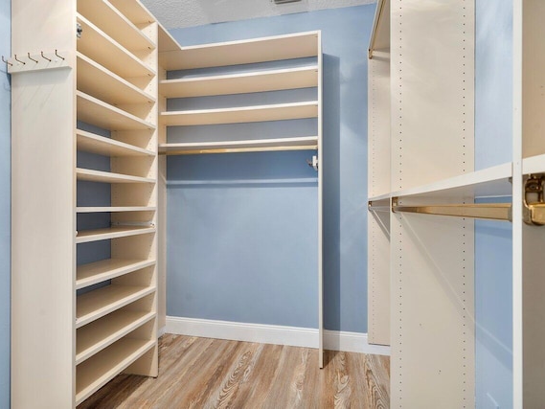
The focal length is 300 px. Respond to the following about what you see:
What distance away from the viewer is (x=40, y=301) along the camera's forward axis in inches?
51.0

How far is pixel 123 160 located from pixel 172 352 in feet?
4.58

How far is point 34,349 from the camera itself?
131 centimetres

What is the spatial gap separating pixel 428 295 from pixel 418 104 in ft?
2.43

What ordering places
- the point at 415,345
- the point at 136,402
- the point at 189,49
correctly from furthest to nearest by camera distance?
the point at 189,49
the point at 136,402
the point at 415,345

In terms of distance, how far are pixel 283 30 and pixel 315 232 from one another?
1.57m

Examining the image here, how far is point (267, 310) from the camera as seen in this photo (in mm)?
2320

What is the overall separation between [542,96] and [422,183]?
83 cm

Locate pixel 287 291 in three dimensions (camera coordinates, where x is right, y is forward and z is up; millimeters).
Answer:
(116, 2299, -668)

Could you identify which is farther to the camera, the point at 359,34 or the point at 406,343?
the point at 359,34

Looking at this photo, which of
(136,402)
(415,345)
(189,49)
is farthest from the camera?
(189,49)

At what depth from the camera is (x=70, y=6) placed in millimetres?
1253

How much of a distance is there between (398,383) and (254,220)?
144cm

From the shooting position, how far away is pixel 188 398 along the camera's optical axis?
1633mm

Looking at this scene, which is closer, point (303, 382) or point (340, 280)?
point (303, 382)

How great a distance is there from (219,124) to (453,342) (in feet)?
6.69

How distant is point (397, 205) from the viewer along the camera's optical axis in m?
1.22

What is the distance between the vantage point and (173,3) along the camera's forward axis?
2.16 m

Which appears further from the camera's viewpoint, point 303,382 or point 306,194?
point 306,194

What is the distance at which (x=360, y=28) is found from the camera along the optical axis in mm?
2202

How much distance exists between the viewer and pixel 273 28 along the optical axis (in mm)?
2319

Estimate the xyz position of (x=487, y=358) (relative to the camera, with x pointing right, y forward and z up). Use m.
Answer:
(0.76, 1.08, -0.55)

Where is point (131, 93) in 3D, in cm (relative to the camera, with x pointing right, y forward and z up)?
(-81, 170, 64)
